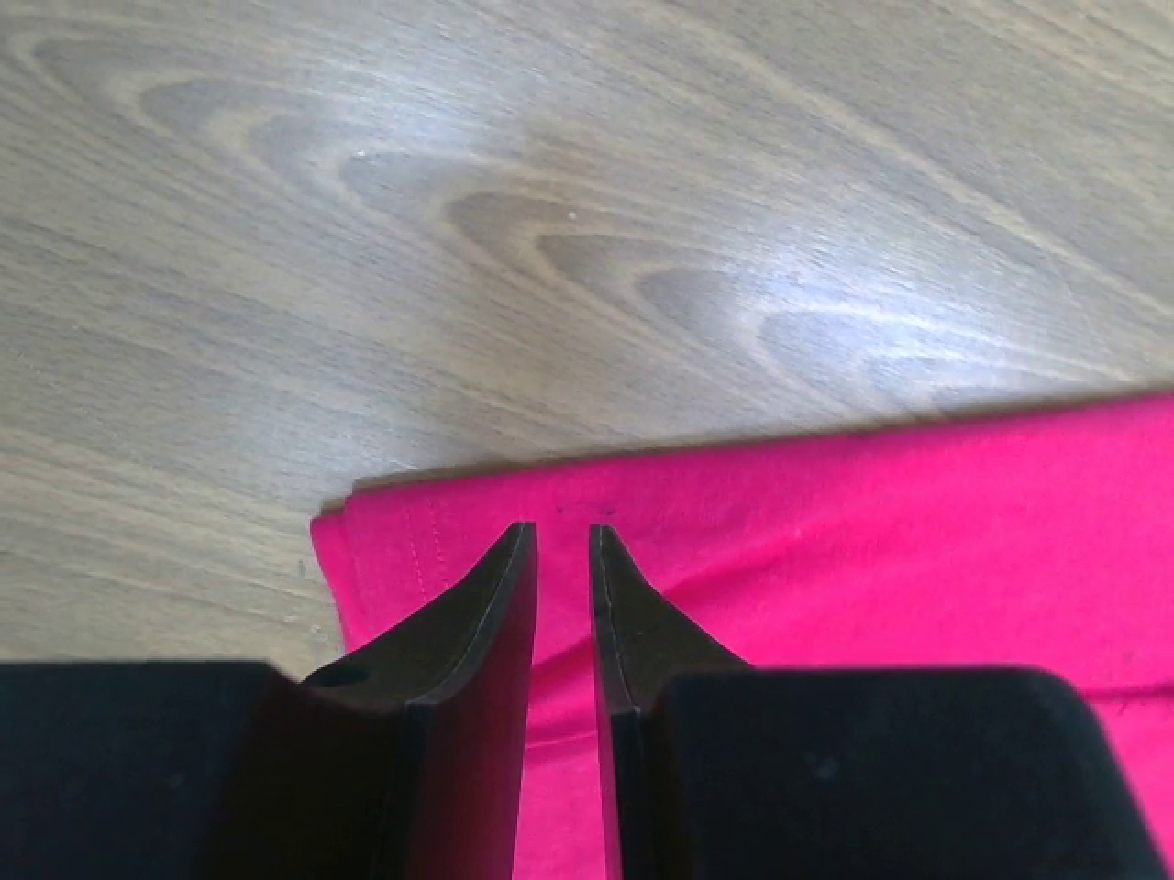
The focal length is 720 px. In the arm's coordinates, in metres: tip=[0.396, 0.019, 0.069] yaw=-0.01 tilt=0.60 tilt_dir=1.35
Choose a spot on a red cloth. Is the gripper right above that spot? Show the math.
Red cloth: pixel (1004, 539)
Going straight down, the gripper lands at: (543, 463)
Error right in the image ≈ 0.130 m
Error up in the image ≈ -0.024 m
Image right, in the arm's axes = (cos(yaw), sin(yaw)) = (cos(-0.01), sin(-0.01)) = (1.000, -0.010)
Image up, in the arm's axes = (-sin(yaw), cos(yaw)) = (0.010, 1.000)
Move = error right × image right + error up × image up = 0.130 × (1.000, -0.010) + (-0.024) × (0.010, 1.000) = (0.130, -0.025) m
Target = tip + move = (0.396, 0.019) + (0.130, -0.025) = (0.526, -0.006) m
Distance to move = √(0.130² + (-0.025)²) = 0.132 m
Lined up (within 0.02 m)? 0.132 ≥ 0.02, so no
